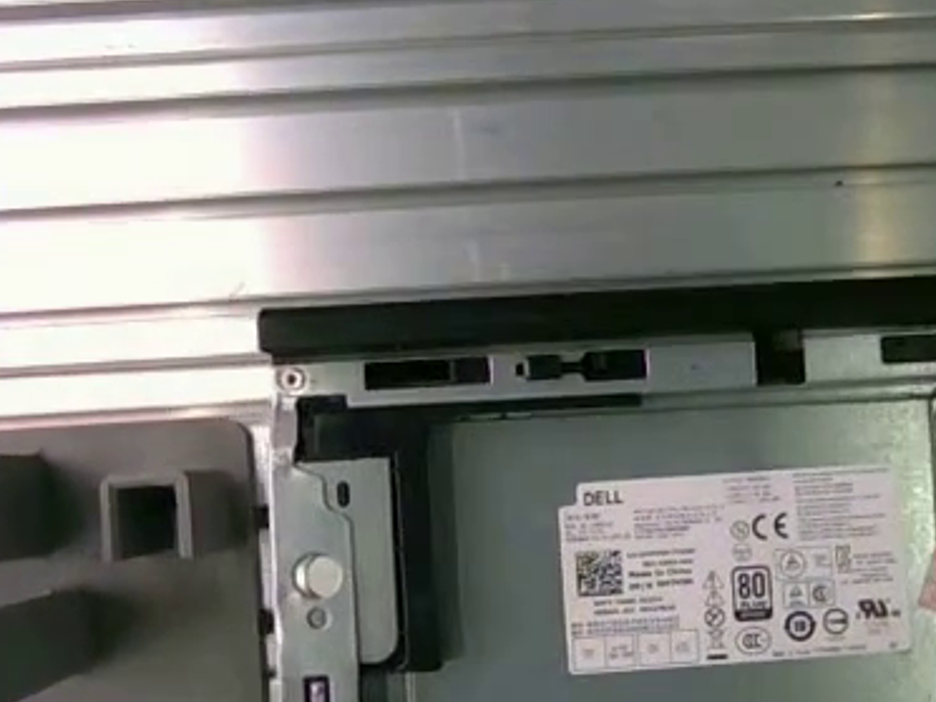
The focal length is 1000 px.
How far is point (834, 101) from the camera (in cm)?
38.5
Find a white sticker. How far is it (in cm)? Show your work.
Pixel: (778, 562)
Edge pixels: (565, 580), (901, 556)
Apparent span = √((901 - 565)² + (580 - 556)²) = 337 px
True span ≈ 7.6 cm
Depth = focal length × true span / apparent span = 1000 × 7.6 / 337 = 22.6 cm
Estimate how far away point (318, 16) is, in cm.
38.1
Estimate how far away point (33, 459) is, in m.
0.362
